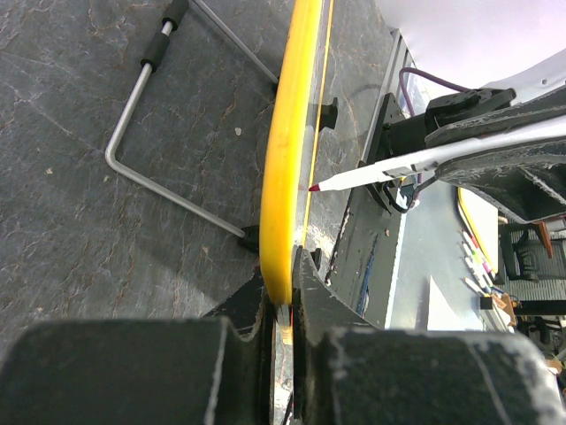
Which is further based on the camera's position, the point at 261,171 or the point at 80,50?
the point at 261,171

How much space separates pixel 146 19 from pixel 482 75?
0.708 meters

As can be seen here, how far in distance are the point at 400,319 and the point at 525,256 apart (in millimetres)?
3452

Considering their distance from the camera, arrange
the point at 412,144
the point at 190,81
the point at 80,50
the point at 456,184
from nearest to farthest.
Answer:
the point at 456,184
the point at 80,50
the point at 190,81
the point at 412,144

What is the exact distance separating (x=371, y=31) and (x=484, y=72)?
1.012ft

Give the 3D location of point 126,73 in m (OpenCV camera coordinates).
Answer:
(-0.097, -0.083, 0.204)

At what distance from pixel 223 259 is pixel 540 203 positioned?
0.626 feet

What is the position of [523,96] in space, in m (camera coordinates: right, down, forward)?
(0.252, -0.126, 0.368)

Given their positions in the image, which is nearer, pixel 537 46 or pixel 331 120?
pixel 331 120

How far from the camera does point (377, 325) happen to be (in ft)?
1.230

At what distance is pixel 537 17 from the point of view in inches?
23.55

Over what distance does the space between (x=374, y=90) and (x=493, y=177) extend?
380mm

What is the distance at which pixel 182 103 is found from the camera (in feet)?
0.763

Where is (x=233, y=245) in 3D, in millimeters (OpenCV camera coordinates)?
(-39, 23, 244)

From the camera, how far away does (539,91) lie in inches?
14.46

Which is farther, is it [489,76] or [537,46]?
[489,76]

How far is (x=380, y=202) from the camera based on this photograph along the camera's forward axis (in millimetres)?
438

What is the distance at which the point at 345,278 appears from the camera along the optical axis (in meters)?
0.350

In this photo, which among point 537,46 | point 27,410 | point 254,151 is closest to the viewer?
point 27,410

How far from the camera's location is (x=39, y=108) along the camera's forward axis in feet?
0.544

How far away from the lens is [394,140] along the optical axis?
18.17 inches

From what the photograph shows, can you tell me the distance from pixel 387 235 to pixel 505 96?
0.658 feet

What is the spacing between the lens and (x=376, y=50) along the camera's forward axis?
54.4 cm
